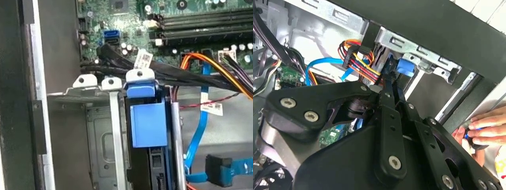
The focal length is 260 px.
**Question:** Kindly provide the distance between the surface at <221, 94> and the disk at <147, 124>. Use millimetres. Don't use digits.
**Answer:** one hundred thirty millimetres

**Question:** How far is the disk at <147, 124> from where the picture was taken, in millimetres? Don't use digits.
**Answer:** one hundred fifty-nine millimetres

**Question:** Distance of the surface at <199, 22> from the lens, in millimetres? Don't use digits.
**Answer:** two hundred eighty-eight millimetres

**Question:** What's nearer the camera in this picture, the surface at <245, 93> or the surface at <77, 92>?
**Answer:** the surface at <77, 92>

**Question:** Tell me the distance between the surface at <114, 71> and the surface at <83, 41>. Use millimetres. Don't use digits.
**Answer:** seventy-three millimetres

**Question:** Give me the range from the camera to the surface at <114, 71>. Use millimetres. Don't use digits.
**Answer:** two hundred fifty-one millimetres

